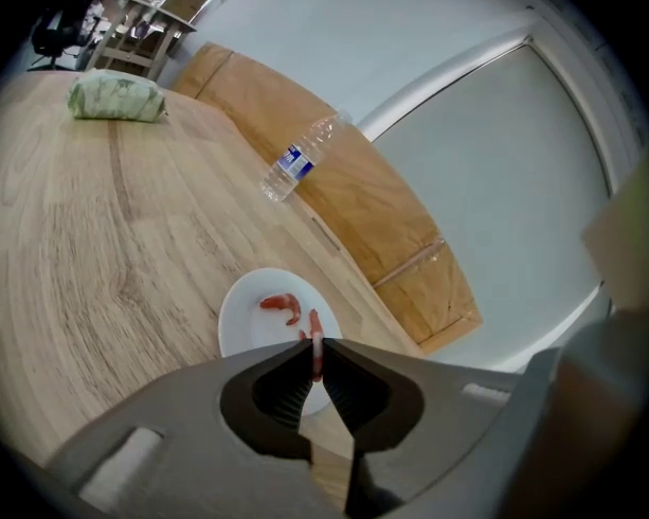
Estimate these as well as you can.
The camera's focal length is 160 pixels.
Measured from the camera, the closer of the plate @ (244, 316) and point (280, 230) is the plate @ (244, 316).
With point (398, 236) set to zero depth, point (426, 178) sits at 9.4 cm.
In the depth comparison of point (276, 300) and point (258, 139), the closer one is point (276, 300).
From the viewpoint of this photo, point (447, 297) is 48.0 cm away.
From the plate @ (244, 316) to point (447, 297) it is 62.3 cm.
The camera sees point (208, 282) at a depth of 12.5 cm.
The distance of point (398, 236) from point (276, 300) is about 42.9 cm.
